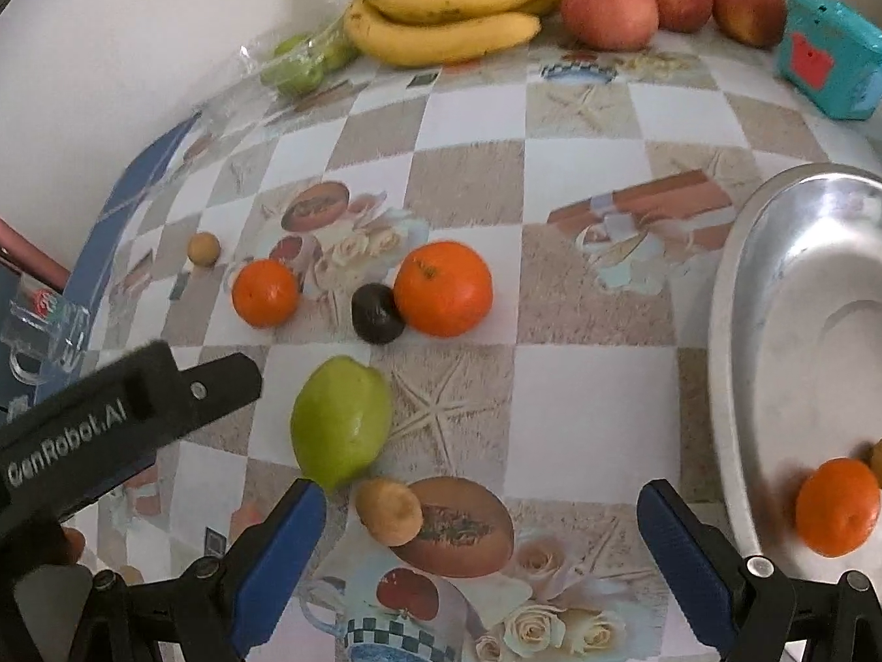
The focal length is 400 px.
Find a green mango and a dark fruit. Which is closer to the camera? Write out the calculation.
Green mango: at (341, 419), depth ≈ 13.7 cm
Dark fruit: at (377, 319), depth ≈ 16.3 cm
Depths: 13.7 < 16.3
Answer: green mango
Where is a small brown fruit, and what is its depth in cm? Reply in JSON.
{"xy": [388, 508], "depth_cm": 13.4}
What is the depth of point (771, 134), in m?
0.16
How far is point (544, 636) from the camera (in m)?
0.12
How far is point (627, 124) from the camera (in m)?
0.19
